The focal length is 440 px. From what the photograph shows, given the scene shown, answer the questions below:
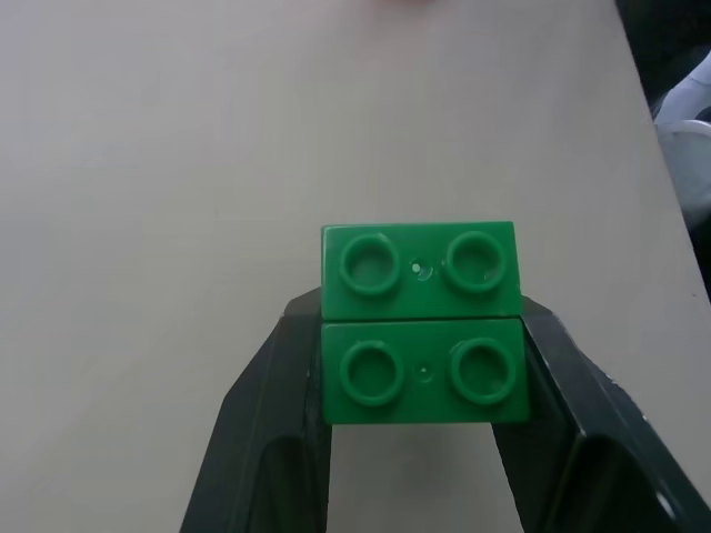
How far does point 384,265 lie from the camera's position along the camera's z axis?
0.252 ft

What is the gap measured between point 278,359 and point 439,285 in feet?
0.097

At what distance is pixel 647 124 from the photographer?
5.91 inches

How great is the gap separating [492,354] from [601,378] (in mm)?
16

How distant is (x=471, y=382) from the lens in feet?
0.236

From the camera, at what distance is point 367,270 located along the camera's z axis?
3.04 inches

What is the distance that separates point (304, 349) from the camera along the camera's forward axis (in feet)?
0.234

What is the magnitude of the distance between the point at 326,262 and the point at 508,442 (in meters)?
0.047

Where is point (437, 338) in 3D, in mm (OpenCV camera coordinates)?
(14, 12, 74)

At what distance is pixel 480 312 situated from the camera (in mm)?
74

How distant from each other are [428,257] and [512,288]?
16 millimetres

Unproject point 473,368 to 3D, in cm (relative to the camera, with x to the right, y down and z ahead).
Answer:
(2.0, 1.7, 7.2)

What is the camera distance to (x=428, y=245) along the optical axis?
0.077 meters

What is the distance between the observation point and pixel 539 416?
6.8cm

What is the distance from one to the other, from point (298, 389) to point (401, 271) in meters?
0.026

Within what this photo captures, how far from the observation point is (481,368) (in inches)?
2.84

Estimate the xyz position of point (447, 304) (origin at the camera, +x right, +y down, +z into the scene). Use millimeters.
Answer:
(16, 6, 75)
